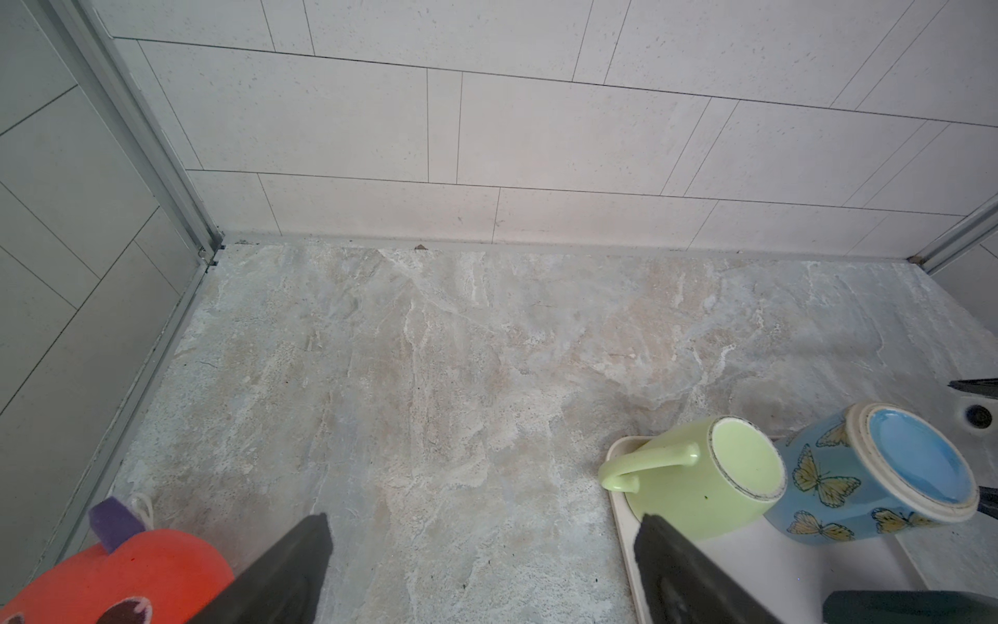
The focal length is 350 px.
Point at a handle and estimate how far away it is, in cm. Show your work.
Position in the image: (618, 479)
Endpoints: (600, 484), (699, 447)
Span in pixels = sqrt((699 - 600)**2 + (484 - 447)**2) = 106 px
Real span ~ 9.0 cm
Depth = focal length * real span / span in pixels = 350 * 9.0 / 106 = 29.7 cm
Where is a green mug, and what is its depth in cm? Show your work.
Position in the image: (705, 475)
Endpoints: (634, 514), (773, 444)
Span in pixels = sqrt((773 - 634)**2 + (514 - 444)**2) = 156 px
Real span ~ 12.0 cm
Depth = focal length * real span / span in pixels = 350 * 12.0 / 156 = 26.9 cm
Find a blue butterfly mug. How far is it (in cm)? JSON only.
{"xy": [881, 477], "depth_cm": 24.6}
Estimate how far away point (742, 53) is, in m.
0.381
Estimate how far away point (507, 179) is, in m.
0.470
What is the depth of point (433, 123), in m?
0.408
